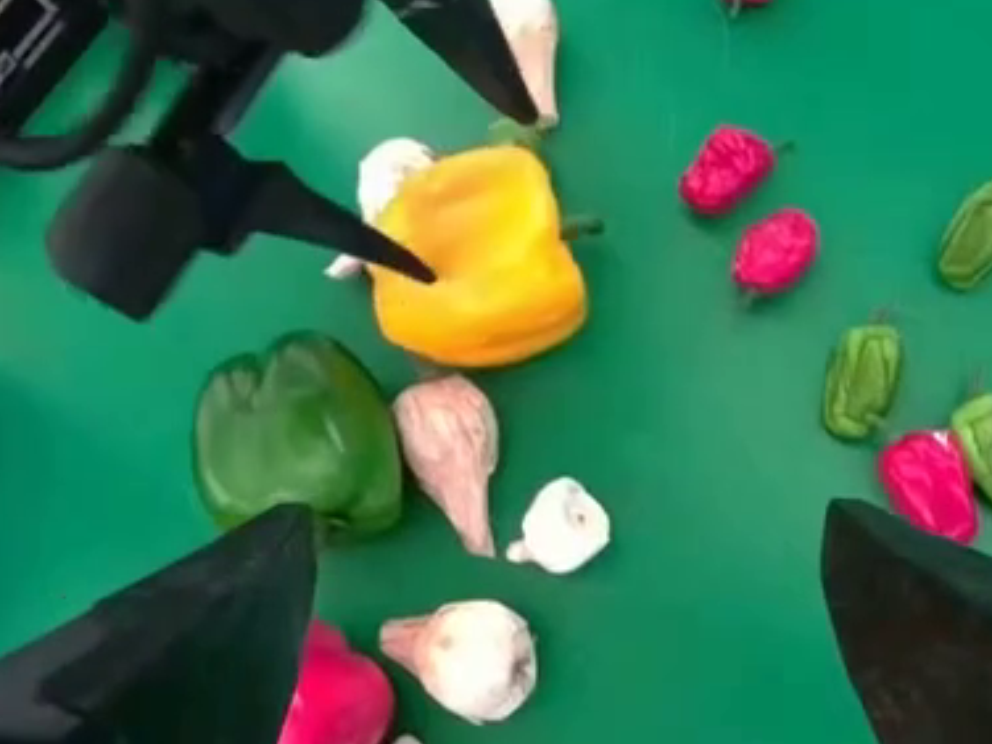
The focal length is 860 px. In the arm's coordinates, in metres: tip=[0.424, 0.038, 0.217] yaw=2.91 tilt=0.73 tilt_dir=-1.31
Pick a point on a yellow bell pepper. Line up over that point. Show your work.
Yellow bell pepper: pixel (468, 215)
Where the gripper would land: (760, 601)
Offset right in the picture ≈ -0.080 m
Offset up in the picture ≈ 0.131 m
Picture right, in the arm's axes = (cos(yaw), sin(yaw)) = (cos(2.91), sin(2.91)) = (-0.973, 0.230)
Picture up, in the arm's axes = (-sin(yaw), cos(yaw)) = (-0.230, -0.973)
Move = offset right * picture right + offset up * picture up = -0.080 * (-0.973, 0.230) + 0.131 * (-0.230, -0.973) = (0.048, -0.146) m
New position = tip + move = (0.424, 0.038) + (0.048, -0.146) = (0.472, -0.108) m
Length of the move = sqrt(0.048^2 + (-0.146)^2) = 0.154 m
Already lined up (within 0.02 m)? 0.154 >= 0.02, so no
